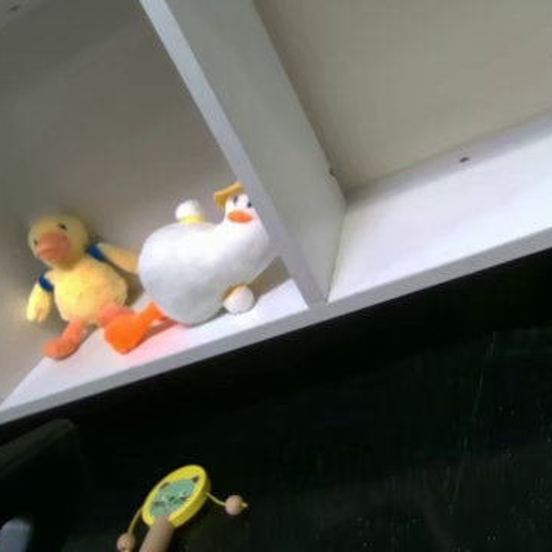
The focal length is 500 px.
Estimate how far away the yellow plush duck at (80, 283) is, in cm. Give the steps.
True size ≈ 11.5 cm
Endpoints: (78, 345), (83, 225)
Apparent size = √((83 - 78)² + (345 - 225)²) = 120 px
Depth = focal length · true size / apparent size = 500 · 11.5 / 120 = 47.9 cm
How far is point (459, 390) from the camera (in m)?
0.331
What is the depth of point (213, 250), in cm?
34.8
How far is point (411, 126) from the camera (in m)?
0.454
